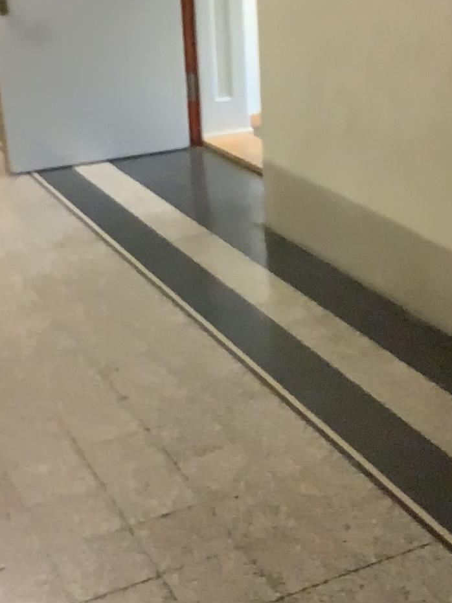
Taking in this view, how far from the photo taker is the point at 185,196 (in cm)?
490

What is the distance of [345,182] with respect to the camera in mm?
3849

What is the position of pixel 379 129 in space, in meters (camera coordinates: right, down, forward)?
(0.53, -0.60, 3.56)

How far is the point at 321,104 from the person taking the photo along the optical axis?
3877 millimetres

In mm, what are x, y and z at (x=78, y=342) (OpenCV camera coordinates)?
(-493, 135, 3514)

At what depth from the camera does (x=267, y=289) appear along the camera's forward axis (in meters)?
3.85

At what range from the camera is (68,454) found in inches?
113

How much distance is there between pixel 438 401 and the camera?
3025mm

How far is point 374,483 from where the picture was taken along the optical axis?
8.73 ft

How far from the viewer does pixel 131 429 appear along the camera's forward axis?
2965mm

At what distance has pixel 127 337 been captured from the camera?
3.54m

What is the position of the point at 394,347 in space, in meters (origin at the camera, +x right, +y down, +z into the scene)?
(0.54, 0.15, 3.37)
